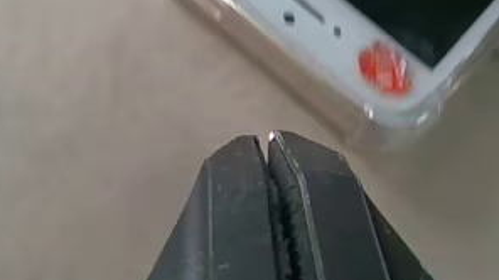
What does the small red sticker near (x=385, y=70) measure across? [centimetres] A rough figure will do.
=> 1 centimetre
